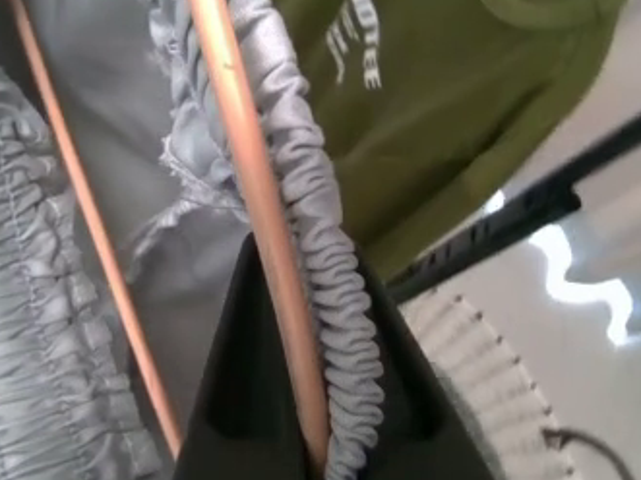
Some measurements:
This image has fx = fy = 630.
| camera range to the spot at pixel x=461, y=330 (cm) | 89.8 |
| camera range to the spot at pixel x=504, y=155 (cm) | 34.0 |
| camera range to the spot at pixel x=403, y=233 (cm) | 41.9 |
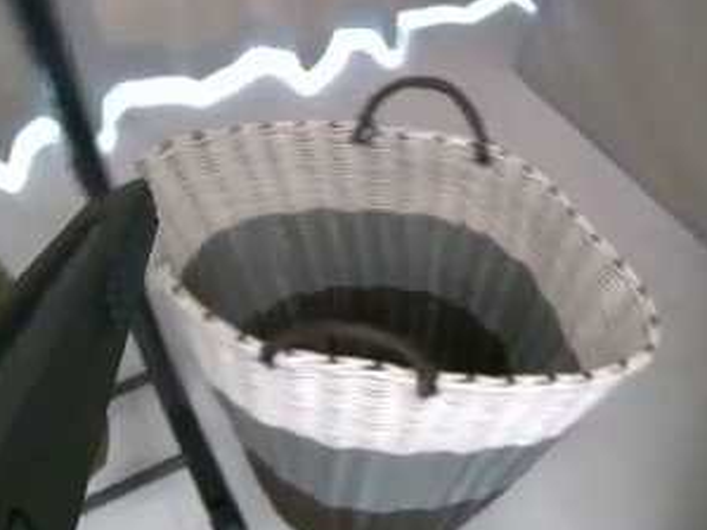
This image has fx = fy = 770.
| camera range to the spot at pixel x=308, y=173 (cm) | 90.4 |
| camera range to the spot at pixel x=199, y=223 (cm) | 91.7 |
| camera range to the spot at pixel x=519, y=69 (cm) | 161.5 |
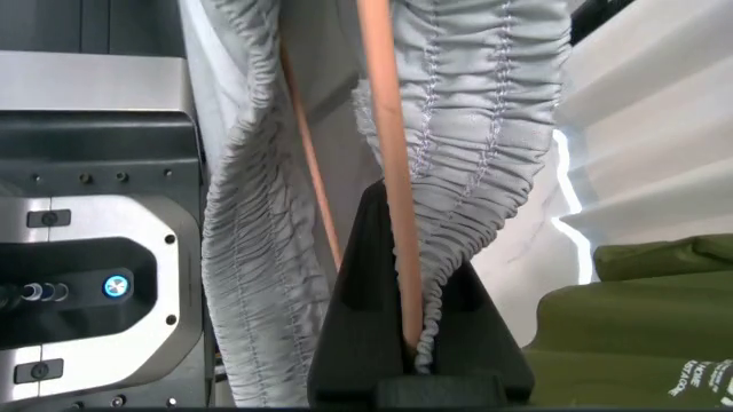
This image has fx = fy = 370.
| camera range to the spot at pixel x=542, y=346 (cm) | 66.6 |
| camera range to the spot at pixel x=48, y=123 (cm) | 27.3 |
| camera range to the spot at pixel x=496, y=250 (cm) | 127.3 |
